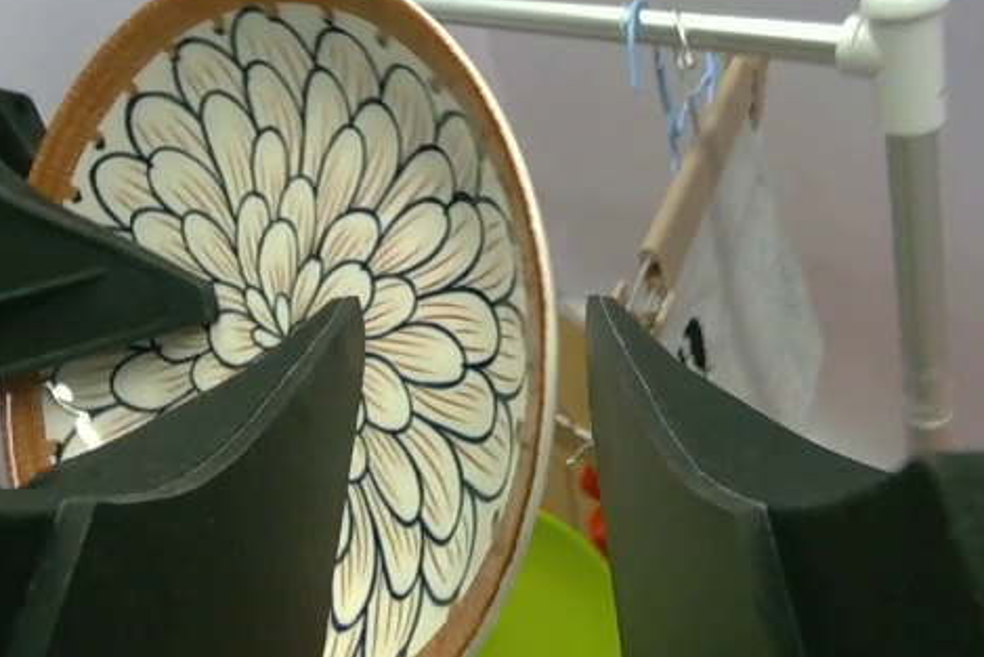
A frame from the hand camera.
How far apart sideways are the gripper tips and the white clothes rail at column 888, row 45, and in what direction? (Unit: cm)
right: 15.4 cm
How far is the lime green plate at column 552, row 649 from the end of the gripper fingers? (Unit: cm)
about 27.9 cm
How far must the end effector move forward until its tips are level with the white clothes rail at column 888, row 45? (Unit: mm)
about 168 mm
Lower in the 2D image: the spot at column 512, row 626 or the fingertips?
the spot at column 512, row 626
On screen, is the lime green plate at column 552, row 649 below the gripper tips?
yes
